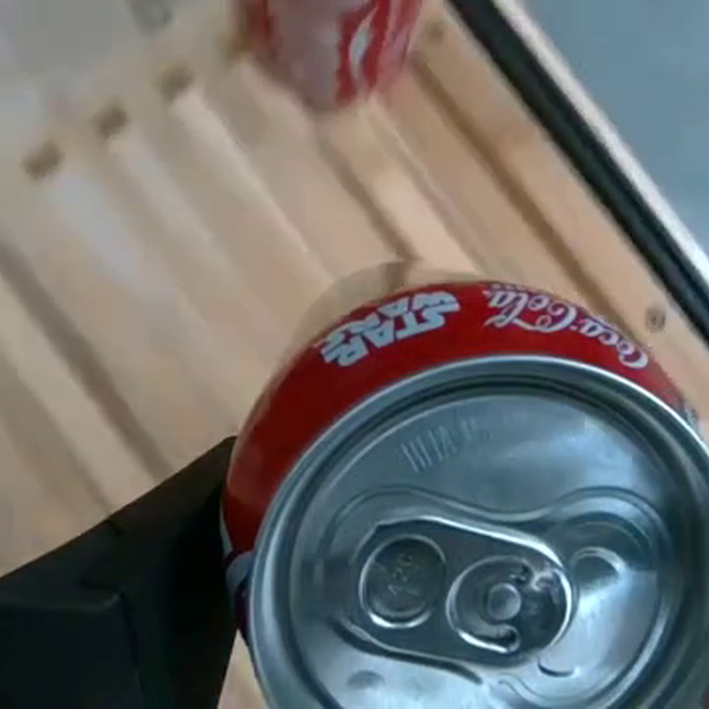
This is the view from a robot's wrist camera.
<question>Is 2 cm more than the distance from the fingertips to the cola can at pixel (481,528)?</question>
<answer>nope</answer>
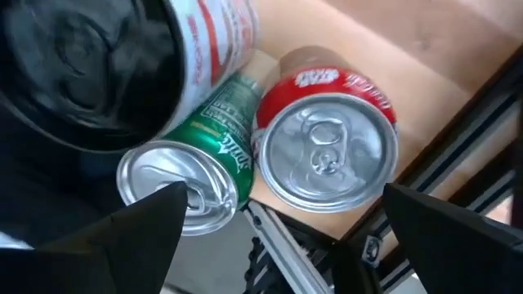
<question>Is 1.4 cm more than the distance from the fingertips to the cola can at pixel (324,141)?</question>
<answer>nope</answer>
